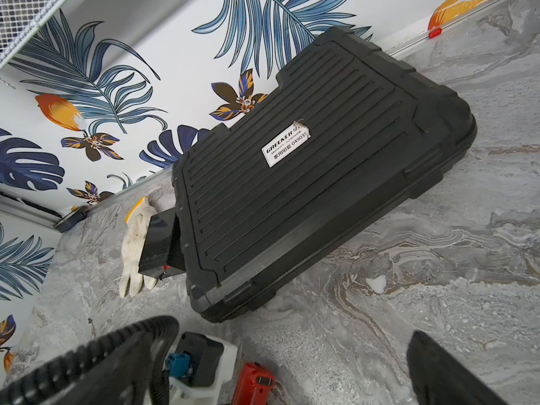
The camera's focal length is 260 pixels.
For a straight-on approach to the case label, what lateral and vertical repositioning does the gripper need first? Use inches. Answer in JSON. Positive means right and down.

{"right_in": 0.5, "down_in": -0.1}

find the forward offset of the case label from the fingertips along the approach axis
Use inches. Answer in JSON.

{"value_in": 11.0}

